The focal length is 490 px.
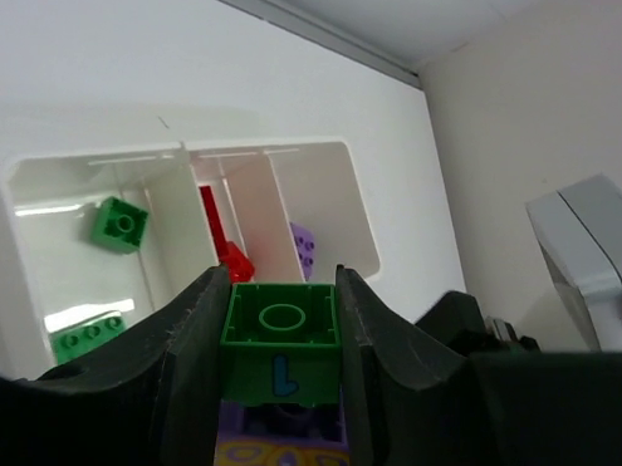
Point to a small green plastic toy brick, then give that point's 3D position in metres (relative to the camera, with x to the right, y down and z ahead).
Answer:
(280,323), at (-0.008, 0.025, 0.139)

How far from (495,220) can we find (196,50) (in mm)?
578

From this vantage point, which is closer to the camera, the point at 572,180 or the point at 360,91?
the point at 360,91

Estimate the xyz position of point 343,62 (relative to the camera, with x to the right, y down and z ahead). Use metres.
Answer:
(0.046, -0.242, 0.690)

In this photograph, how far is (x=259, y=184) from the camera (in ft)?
1.432

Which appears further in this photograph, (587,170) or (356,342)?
(587,170)

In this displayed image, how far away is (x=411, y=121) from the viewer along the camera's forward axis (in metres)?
0.815

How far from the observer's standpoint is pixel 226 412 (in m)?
0.134

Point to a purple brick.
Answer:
(305, 248)

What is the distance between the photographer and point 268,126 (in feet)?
1.755

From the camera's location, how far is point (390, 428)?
59 millimetres

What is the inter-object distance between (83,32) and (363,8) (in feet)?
1.375

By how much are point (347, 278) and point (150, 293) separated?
28.9cm

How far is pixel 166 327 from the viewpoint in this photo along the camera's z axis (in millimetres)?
96

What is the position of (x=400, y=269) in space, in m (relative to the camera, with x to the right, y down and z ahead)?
(0.123, 0.050, 0.683)

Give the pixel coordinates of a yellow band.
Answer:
(279, 454)

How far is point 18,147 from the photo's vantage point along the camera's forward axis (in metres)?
0.332

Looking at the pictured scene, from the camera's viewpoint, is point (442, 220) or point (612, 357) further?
point (442, 220)

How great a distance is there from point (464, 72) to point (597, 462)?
3.003ft

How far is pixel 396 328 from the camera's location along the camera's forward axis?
0.310 feet
